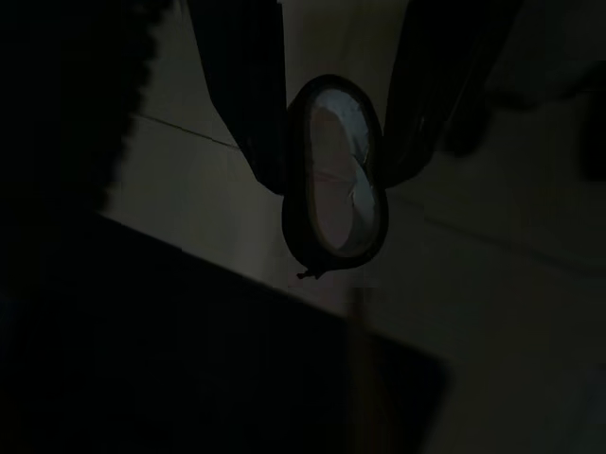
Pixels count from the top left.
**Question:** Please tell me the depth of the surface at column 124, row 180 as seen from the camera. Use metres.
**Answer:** The depth is 0.844 metres.

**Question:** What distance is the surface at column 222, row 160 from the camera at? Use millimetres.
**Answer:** Maybe 765 millimetres.

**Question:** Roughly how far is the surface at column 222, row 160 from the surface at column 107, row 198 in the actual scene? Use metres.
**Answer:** My estimate is 0.311 metres.

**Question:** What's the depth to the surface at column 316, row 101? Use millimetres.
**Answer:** I'd say 100 millimetres.

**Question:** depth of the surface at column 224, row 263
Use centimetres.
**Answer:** Depth: 78.8 centimetres.

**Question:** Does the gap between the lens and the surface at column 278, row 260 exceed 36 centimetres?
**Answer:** Yes

